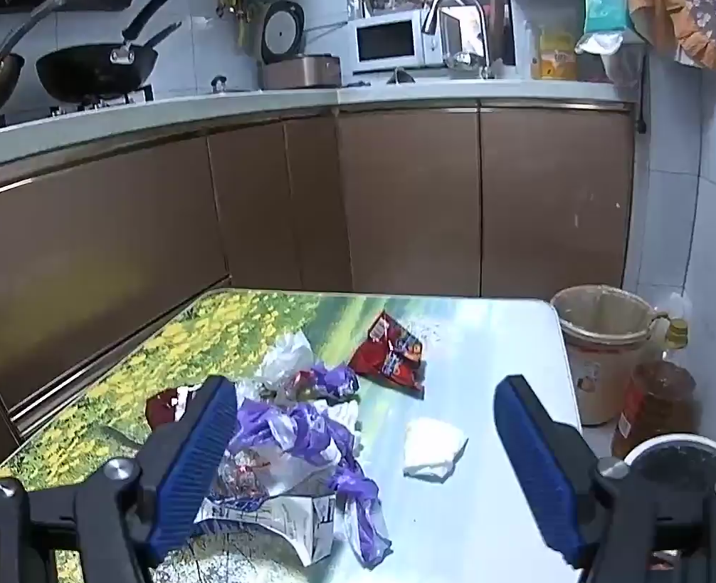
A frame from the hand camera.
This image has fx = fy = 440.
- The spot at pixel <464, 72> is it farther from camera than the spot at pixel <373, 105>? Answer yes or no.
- yes
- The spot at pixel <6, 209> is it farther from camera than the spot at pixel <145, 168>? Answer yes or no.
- no
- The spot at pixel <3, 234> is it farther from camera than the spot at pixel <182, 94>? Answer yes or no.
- no
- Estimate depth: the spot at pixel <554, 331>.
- ~53.8 centimeters
